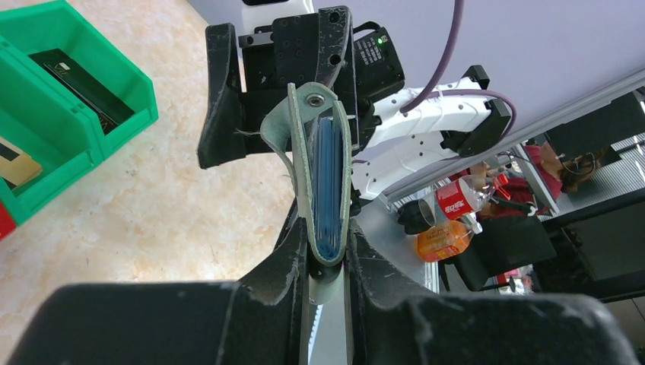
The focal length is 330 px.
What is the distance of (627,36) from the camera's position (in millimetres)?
696

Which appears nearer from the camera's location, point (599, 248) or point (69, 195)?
point (69, 195)

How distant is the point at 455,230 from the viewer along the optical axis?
3.271 feet

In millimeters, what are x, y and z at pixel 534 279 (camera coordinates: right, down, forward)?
(2663, 1249, 4197)

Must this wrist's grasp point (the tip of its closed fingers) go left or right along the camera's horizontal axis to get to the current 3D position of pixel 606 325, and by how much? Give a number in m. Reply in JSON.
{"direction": "right", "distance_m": 0.027}

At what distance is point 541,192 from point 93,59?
123.2cm

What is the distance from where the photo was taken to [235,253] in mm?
553

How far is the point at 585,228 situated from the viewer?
4.272 metres

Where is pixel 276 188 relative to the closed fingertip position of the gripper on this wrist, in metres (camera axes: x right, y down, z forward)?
(-0.110, -0.007, 0.553)

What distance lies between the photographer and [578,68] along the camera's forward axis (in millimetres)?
750

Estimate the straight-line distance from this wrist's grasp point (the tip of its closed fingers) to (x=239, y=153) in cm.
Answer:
12.1

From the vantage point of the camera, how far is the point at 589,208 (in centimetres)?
424.5

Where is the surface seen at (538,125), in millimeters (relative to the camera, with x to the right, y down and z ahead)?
(539, -145, 832)

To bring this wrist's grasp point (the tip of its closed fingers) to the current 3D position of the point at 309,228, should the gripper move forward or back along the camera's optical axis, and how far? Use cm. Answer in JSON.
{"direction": "back", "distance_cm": 2.9}

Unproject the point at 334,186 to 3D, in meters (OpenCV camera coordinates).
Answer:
(0.002, 0.001, 0.120)

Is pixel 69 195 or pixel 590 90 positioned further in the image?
pixel 590 90

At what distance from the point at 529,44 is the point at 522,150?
430mm

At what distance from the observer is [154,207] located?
1.583 ft

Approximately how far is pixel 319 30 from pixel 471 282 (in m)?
2.642

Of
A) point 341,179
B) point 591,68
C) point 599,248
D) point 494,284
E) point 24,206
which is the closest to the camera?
point 341,179

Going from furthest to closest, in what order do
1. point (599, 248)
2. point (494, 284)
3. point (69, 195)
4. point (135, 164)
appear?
point (599, 248)
point (494, 284)
point (135, 164)
point (69, 195)

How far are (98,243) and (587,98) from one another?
1.025 m

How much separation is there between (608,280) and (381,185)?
15.805 feet

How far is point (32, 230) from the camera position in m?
0.365

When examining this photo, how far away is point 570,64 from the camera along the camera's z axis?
29.47 inches

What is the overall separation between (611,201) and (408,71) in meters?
4.808
